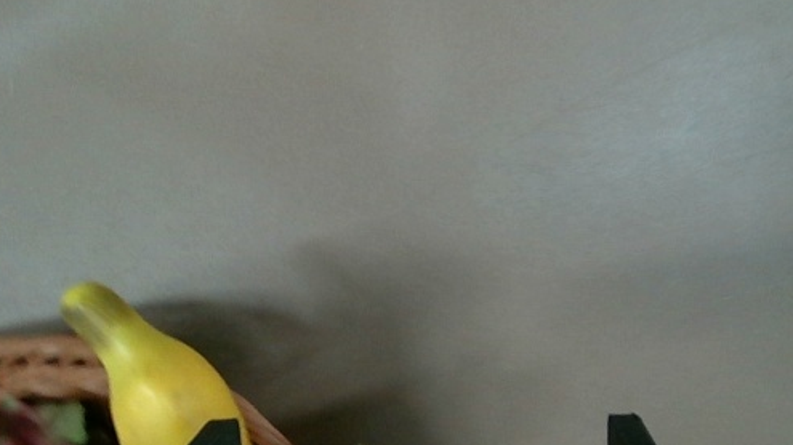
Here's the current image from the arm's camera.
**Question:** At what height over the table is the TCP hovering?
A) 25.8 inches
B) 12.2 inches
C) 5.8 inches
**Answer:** C)

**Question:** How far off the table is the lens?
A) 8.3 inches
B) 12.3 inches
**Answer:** B)

